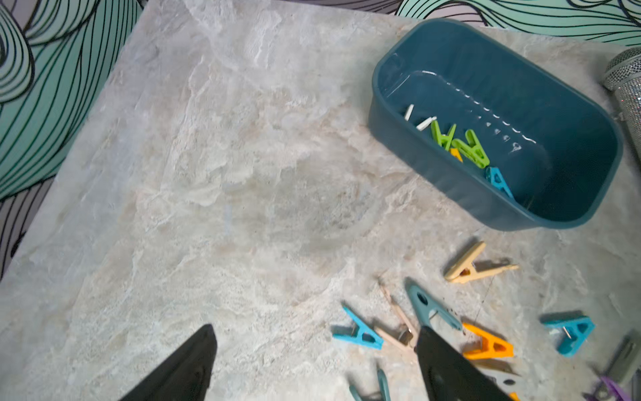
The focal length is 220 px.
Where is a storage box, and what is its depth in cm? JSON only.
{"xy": [416, 166], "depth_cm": 26.9}
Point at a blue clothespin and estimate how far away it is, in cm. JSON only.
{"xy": [359, 333], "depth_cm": 21.6}
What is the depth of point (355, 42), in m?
0.347
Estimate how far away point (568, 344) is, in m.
0.223
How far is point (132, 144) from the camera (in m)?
0.284
